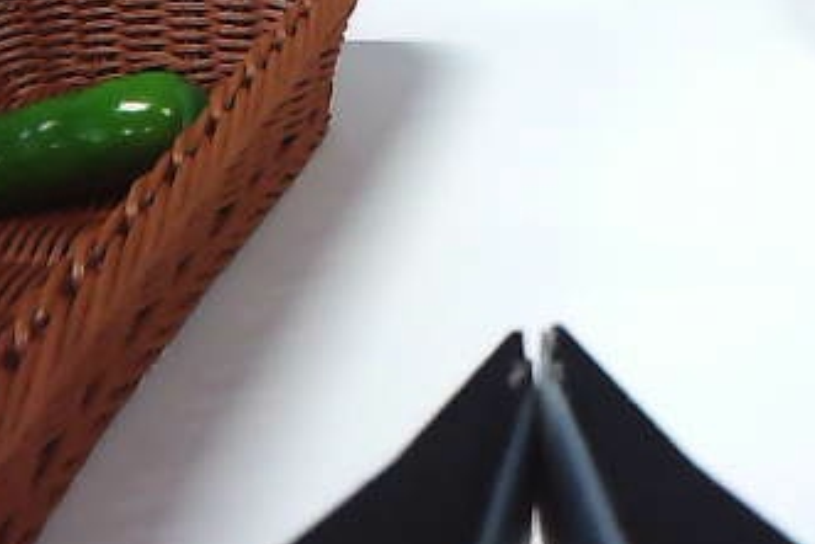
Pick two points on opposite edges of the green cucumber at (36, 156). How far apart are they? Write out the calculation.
Physical size ≈ 3.2 cm
Endpoints: (22, 106), (52, 208)
Apparent size = √((52 − 22)² + (208 − 106)²) = 106 px
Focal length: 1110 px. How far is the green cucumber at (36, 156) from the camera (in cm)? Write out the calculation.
Distance = focal length × physical size / apparent size = 1110 × 3.2 / 106 = 33.5 cm
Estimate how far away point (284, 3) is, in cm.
39.8
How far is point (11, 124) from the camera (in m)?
0.338
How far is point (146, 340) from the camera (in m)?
0.292
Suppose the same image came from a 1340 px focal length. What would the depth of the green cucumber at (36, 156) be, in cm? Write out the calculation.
Distance = focal length × physical size / apparent size = 1340 × 3.2 / 106 = 40.5 cm
